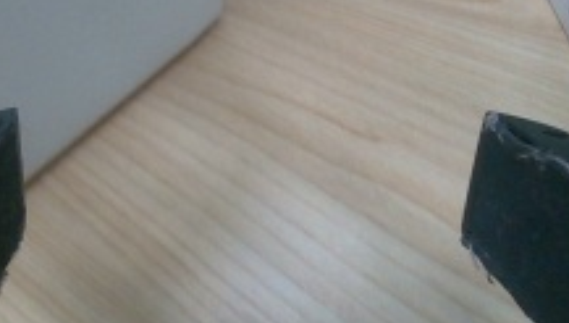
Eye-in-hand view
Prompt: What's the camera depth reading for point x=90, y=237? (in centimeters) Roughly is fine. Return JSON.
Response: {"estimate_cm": 16}

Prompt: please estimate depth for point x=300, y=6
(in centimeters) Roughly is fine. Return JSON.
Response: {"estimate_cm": 24}

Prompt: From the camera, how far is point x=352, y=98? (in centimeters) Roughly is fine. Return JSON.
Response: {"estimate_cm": 20}

